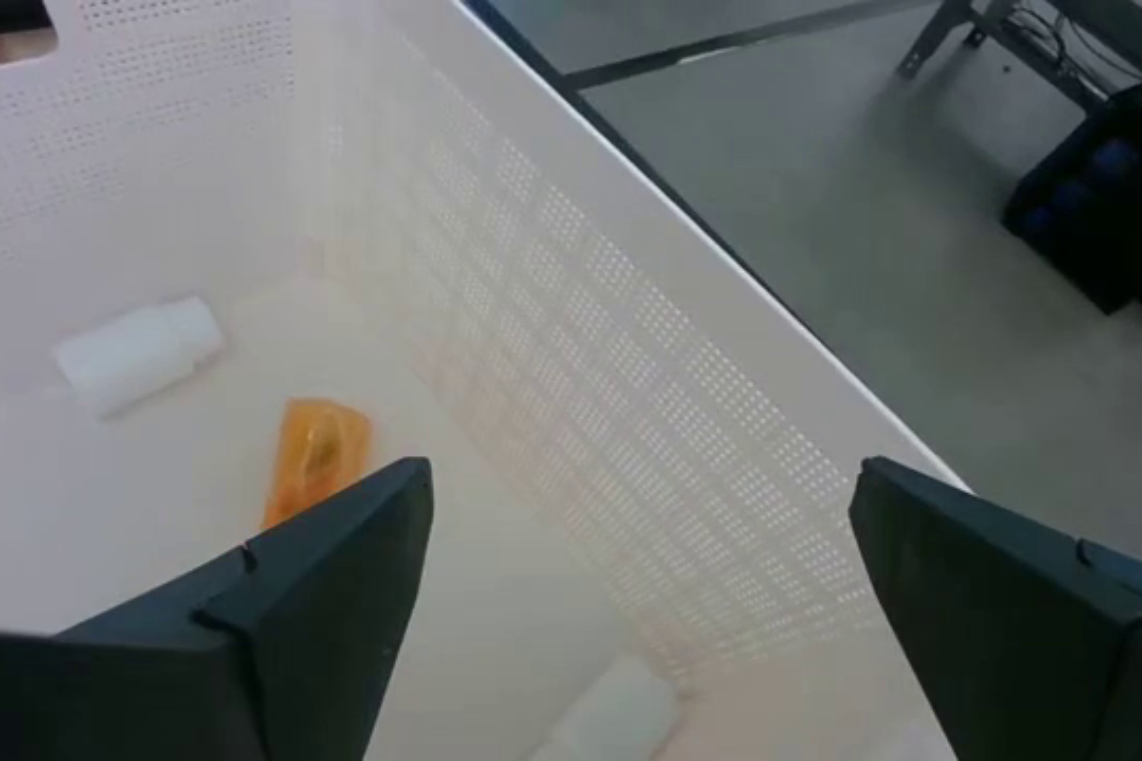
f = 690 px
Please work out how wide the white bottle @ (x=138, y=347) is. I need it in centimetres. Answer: 4.1 centimetres or so.
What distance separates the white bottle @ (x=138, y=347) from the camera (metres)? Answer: 0.331 metres.
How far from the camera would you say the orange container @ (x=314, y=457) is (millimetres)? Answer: It's 328 millimetres away.
